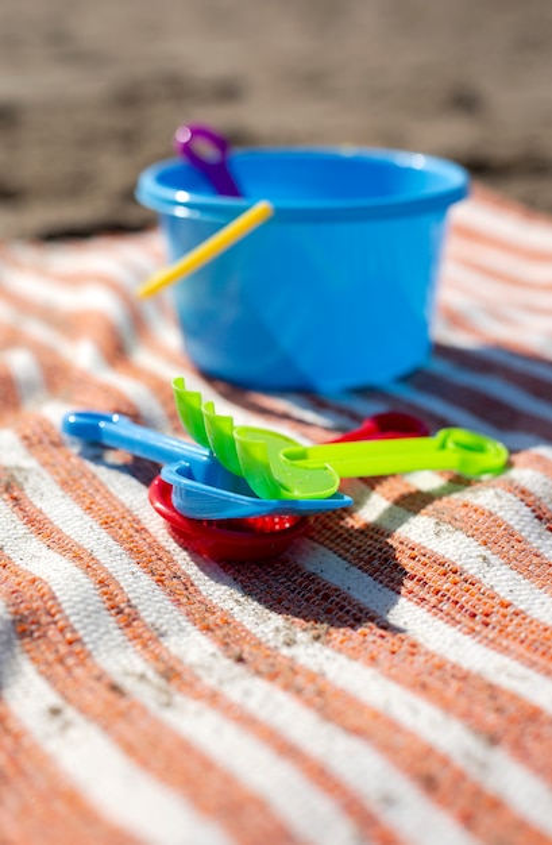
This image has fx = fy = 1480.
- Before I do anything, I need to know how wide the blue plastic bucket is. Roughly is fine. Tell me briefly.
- 18 cm
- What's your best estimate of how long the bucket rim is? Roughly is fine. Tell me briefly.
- I'd guess 22 cm.
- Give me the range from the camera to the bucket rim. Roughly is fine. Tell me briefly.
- Somewhere near 93 cm.
